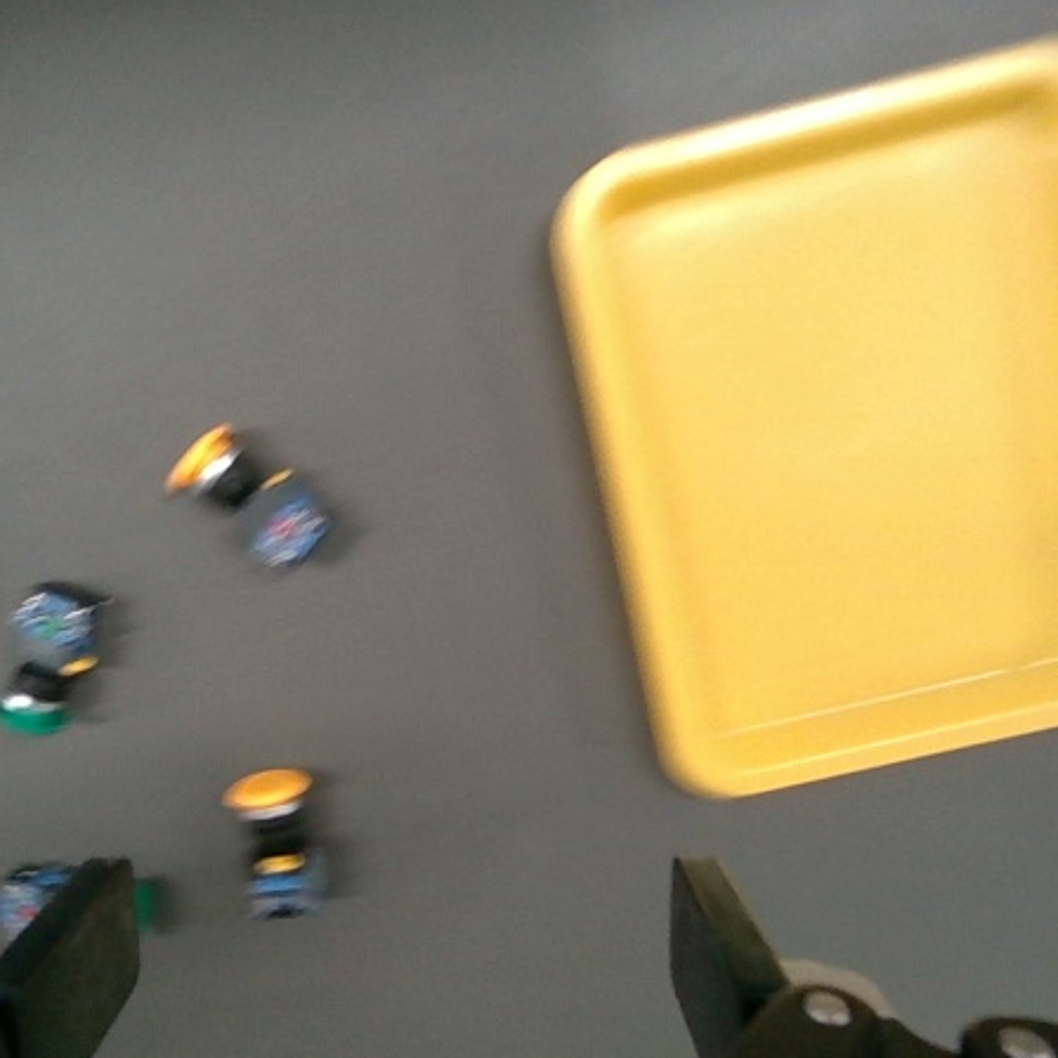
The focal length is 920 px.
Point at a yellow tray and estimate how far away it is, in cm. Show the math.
Position in the image: (860, 317)
Opposite edges: (823, 101), (963, 745)
Span in the image = √((963 - 823)² + (745 - 101)²) = 659 px
Physical span ≈ 33.6 cm
Depth = focal length × physical span / span in the image = 920 × 33.6 / 659 = 46.9 cm
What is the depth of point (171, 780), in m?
0.530
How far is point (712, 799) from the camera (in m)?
0.521
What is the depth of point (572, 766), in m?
0.520
